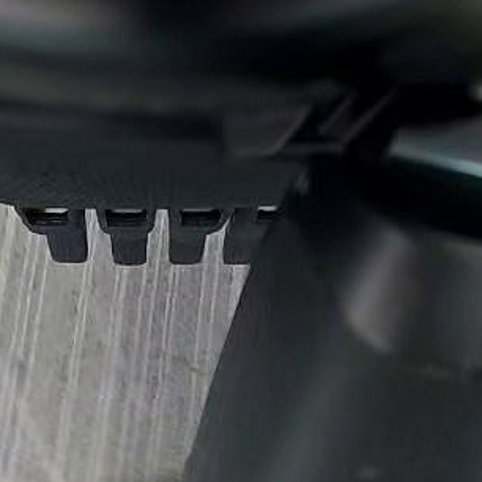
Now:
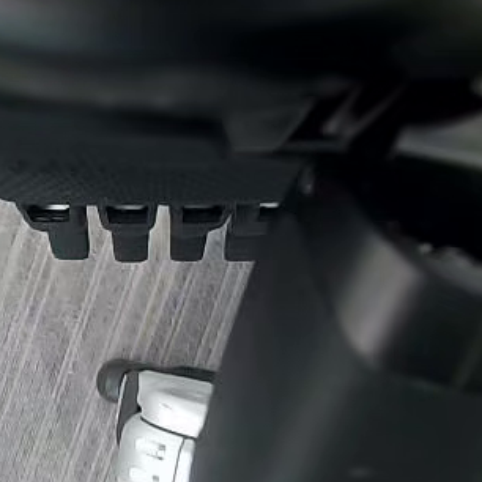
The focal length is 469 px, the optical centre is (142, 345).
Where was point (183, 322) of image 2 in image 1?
[157, 440]
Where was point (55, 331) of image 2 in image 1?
[35, 477]
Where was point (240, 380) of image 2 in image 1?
on the gripper
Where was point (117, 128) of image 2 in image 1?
on the gripper
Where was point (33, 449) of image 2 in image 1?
out of view
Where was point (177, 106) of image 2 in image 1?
on the gripper
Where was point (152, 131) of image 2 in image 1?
on the gripper
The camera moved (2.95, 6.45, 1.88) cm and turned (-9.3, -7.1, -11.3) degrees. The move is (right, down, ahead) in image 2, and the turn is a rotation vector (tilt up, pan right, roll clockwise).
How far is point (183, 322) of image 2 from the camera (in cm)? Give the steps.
Same point in image 1: (157, 440)
Lens distortion: small
With the camera's turn undone = (157, 440) rotated by (9.3, 7.1, 11.3) degrees = (203, 370)
Shift in y = 370 − 322 = 48 px
Pixels from centre = 370 − 345 = 25 px
Depth = (focal length × move down − pixels from centre × move ahead) ÷ shift = (469 × 6.45 − 25 × 1.88) ÷ 48 = (3025.05 − 47) ÷ 48 = 2978.05 ÷ 48 = 62.0 cm
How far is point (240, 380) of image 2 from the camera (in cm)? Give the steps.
Same point in image 1: it moves with the camera, so can't triangulate
Depth ≈ 6.2 cm
